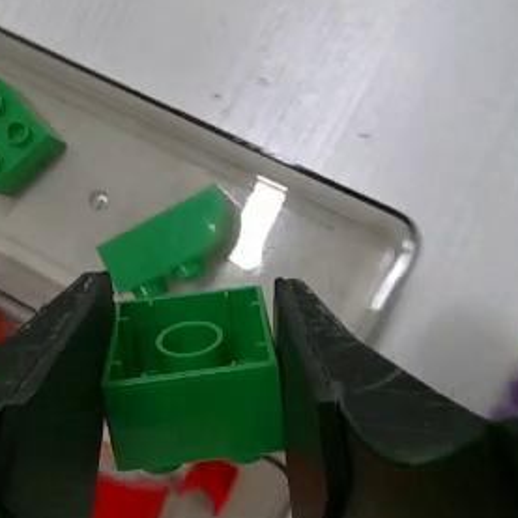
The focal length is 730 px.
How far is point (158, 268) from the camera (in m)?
0.25
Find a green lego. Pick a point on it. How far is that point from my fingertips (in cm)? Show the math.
Where the fingertips would meet: at (191, 292), depth ≈ 14.9 cm
Green lego: at (191, 388), depth ≈ 12.5 cm
Forward = object depth − fingertip depth = 12.5 − 14.9 = -2.4 cm
Right of the fingertips ≈ 0.1 cm
Down from the fingertips ≈ 1.4 cm
Straight-line distance = √(forward² + right² + down²) = √((-2.4)² + 0.1² + 1.4²) = 2.8 cm
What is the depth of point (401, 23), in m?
0.28
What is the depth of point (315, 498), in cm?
8.5
